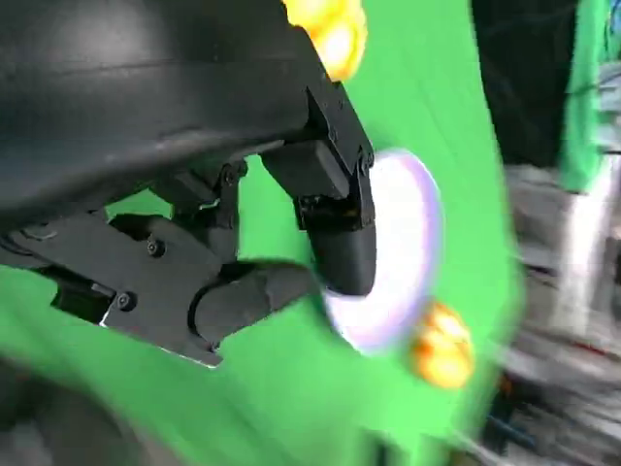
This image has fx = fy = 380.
Between the surface at 568,291 and the plate at pixel 403,244, the lens is nearest to the plate at pixel 403,244.
Between the surface at 453,327 and the surface at 229,380, the nearer to the camera turns out to be the surface at 229,380.
The estimated depth of the surface at 573,118 from the camera is eighty-three centimetres.
The surface at 377,159 and the surface at 476,274 differ in depth, and the closer of them is the surface at 377,159.
The estimated depth of the surface at 554,240 from the camera is one hundred thirty centimetres.
From the plate at pixel 403,244 to the surface at 229,380 it is twenty-five centimetres.
